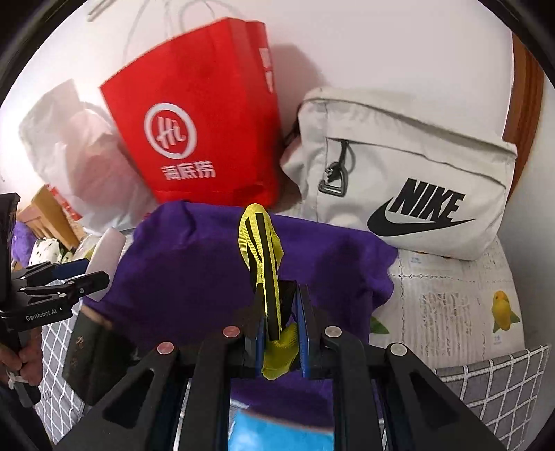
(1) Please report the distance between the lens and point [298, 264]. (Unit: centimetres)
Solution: 25.2
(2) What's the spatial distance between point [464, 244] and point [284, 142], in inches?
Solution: 11.7
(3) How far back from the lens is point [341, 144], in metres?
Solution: 0.213
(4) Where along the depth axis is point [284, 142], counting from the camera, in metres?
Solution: 0.303
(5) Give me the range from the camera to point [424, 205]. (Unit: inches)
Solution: 7.7
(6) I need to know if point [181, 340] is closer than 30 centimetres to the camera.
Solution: Yep
